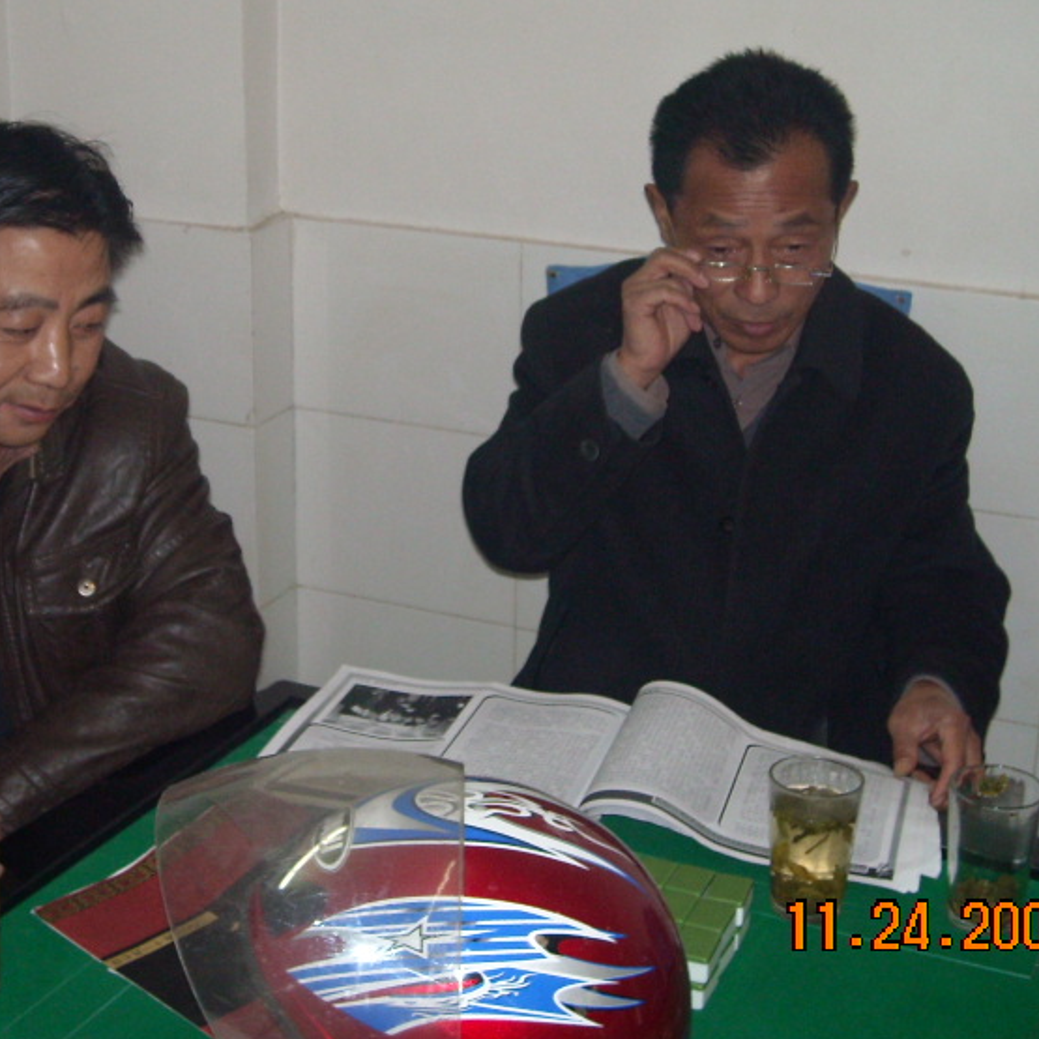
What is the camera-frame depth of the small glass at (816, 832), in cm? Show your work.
Edges: (813, 755), (813, 910)
Real size parallel to the image plane ≈ 12.1 cm
Size in the image = 910 − 755 = 155 px
Focal length ≈ 1940 px
Depth = focal length × real size ÷ size in the image = 1940 × 12.1 ÷ 155 = 151.4 cm
